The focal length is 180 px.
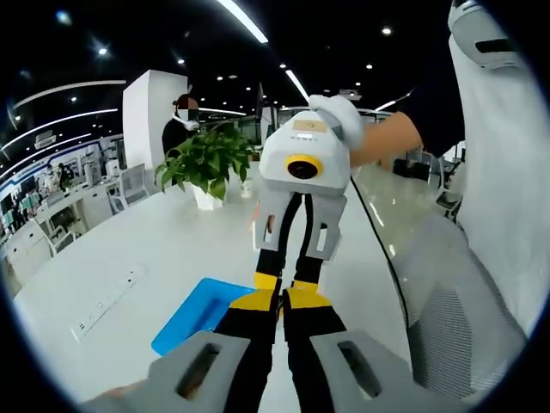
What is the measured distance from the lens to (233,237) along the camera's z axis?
50.9 centimetres

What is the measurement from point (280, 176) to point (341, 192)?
0.187 feet

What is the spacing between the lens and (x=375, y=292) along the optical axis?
0.292 metres

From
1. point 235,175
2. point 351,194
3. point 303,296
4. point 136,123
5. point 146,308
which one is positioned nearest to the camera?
point 303,296

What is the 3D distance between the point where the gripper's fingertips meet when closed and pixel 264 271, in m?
0.040

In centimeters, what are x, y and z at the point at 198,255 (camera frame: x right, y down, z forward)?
(-20.7, 12.4, 43.1)

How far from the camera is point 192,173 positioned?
569mm

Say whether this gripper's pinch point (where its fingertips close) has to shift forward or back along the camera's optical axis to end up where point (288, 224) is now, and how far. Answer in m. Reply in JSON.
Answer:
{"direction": "forward", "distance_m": 0.059}

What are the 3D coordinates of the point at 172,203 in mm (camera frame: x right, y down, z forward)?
(-529, -20, 797)

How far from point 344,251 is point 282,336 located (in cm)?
26.9

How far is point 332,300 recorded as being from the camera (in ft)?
0.955

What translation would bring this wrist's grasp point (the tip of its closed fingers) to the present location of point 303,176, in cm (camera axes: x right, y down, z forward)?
(1.6, -8.2, 2.0)

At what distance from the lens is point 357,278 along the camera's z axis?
1.105 ft

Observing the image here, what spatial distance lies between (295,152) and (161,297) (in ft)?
1.232

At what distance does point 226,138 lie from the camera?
633mm

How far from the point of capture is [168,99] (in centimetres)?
245.6

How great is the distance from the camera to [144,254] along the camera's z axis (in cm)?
41.5

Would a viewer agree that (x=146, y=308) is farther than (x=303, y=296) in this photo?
Yes

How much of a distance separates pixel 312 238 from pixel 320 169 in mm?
62

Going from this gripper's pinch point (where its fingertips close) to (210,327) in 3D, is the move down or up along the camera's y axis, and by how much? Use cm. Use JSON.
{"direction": "down", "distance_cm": 14.0}

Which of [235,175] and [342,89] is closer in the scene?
[235,175]

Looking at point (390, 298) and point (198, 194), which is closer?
point (390, 298)

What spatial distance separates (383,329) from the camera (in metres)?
0.211

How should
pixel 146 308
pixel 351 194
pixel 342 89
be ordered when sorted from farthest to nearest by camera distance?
pixel 342 89
pixel 351 194
pixel 146 308

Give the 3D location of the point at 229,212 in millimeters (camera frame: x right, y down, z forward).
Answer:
(-188, 17, 683)

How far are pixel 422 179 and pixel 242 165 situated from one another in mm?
5598

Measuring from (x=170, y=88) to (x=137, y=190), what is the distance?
2.070 metres
